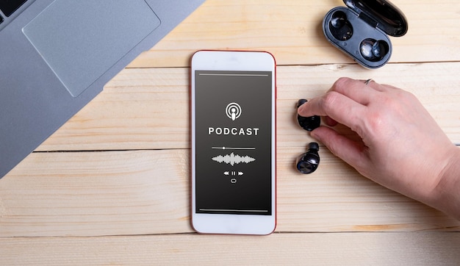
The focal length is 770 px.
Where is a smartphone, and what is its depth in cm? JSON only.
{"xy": [234, 142], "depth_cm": 66.0}
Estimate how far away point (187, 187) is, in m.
0.67
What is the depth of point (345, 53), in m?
0.65
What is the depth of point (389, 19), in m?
0.64
